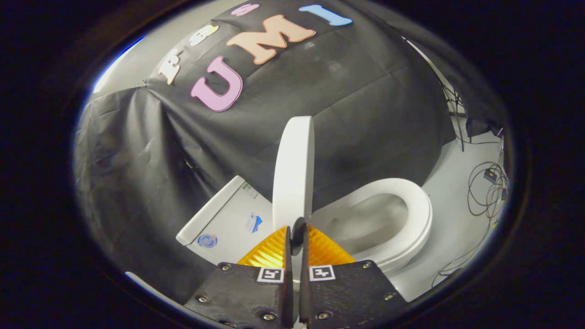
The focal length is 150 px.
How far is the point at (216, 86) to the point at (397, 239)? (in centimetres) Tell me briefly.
103.9 centimeters
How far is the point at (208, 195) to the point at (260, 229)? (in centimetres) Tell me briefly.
41.0 centimeters
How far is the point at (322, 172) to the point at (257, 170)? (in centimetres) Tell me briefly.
35.2 centimeters
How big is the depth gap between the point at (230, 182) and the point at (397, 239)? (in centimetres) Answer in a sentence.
I'd say 23.1 centimeters.
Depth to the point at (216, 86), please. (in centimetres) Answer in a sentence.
The camera is 60.9 centimeters from the point at (216, 86).
